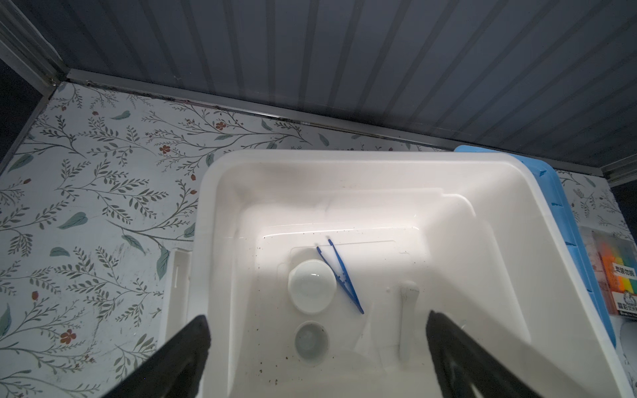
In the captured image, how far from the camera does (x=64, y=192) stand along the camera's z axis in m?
0.311

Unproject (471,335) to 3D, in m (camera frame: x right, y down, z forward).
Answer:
(0.199, 0.165, 0.290)

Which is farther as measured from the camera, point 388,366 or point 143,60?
point 143,60

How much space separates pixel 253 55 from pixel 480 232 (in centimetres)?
40.8

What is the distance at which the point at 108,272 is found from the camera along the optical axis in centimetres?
28.7

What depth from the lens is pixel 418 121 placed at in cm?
46.1

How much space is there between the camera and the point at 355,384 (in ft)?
0.951

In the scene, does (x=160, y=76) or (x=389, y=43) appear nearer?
(x=389, y=43)

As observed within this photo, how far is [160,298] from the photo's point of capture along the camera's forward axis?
0.939ft

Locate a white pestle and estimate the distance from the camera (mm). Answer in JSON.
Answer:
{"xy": [406, 317], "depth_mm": 328}

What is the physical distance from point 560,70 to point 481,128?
135 mm

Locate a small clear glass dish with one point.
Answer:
(312, 341)

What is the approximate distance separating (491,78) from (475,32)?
0.094 m

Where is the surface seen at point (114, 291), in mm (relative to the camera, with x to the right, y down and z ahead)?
(-257, 109, 281)

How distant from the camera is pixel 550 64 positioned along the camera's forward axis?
33.7cm

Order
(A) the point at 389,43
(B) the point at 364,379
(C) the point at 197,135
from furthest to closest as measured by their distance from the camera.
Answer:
(C) the point at 197,135 > (A) the point at 389,43 > (B) the point at 364,379

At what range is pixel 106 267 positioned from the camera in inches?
11.36

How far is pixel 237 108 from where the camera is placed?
0.419 metres

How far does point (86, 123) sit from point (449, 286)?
602 mm

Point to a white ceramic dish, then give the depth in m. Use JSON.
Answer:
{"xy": [312, 286], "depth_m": 0.302}
